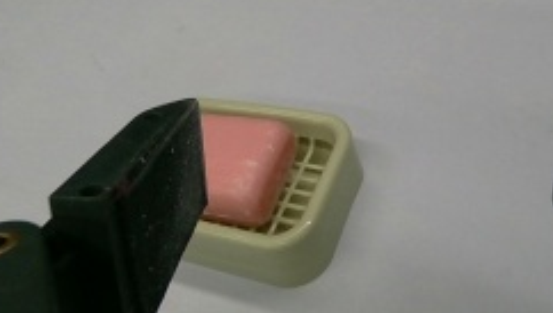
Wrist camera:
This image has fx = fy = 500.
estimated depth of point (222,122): 10.4 in
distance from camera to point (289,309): 9.3 in
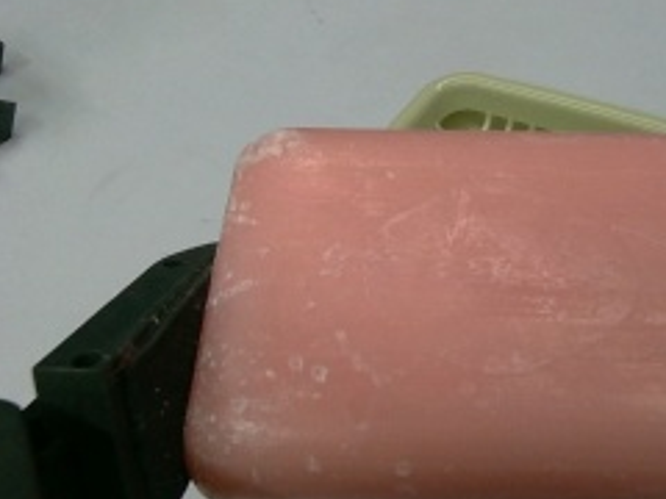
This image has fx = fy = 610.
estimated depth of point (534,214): 3.0 in
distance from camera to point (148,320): 3.0 in
